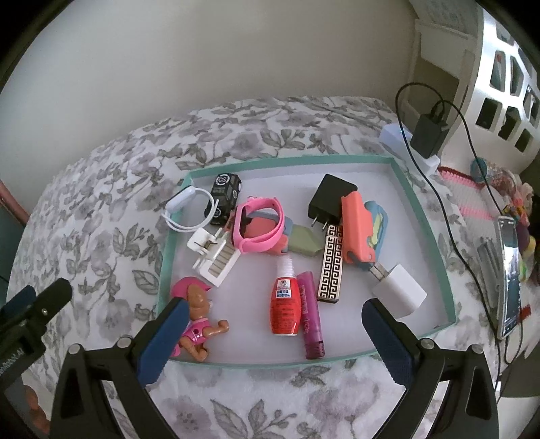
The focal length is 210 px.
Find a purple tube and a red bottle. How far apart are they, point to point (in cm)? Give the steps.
Purple tube: at (312, 318), depth ~ 16.9 cm
Red bottle: at (285, 305), depth ~ 17.2 cm
Difference in the image plane ~ 2.7 cm
Depth difference = 17.2 - 16.9 = 0.3 cm
Straight-line distance = sqrt(difference in the image plane**2 + depth difference**2) = sqrt(2.7**2 + 0.3**2) = 2.7 cm
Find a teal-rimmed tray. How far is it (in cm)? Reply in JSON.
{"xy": [419, 211], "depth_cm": 20.5}
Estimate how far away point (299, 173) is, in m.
0.27
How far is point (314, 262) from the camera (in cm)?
21.1
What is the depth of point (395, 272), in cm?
15.5
